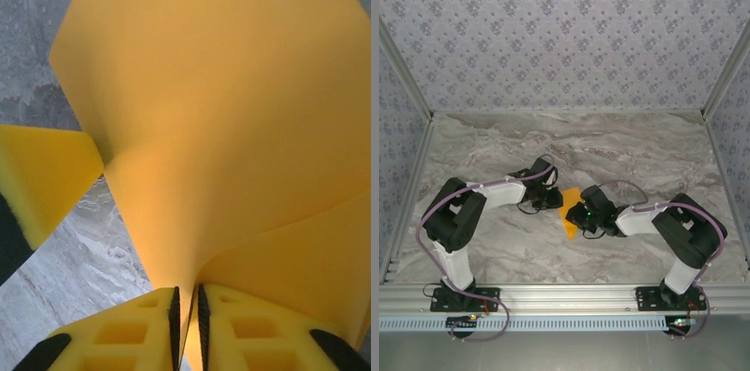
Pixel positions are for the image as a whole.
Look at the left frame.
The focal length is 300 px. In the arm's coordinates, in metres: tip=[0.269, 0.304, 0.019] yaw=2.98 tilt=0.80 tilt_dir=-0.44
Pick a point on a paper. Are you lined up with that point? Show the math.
Paper: pixel (247, 131)
Where the gripper would land if lowered straight down: (197, 295)
Gap right in the image ≈ 0.017 m
Gap up in the image ≈ 0.052 m
Image right, in the arm's axes = (cos(yaw), sin(yaw)) = (cos(2.98), sin(2.98)) = (-0.987, 0.161)
Image up, in the arm's axes = (-sin(yaw), cos(yaw)) = (-0.161, -0.987)
Move = gap right * image right + gap up * image up = 0.017 * (-0.987, 0.161) + 0.052 * (-0.161, -0.987) = (-0.025, -0.049) m
New position = tip + move = (0.269, 0.304) + (-0.025, -0.049) = (0.244, 0.255) m
Distance to move = sqrt((-0.025)^2 + (-0.049)^2) = 0.055 m
Lined up (within 0.02 m)? 0.055 >= 0.02, so no
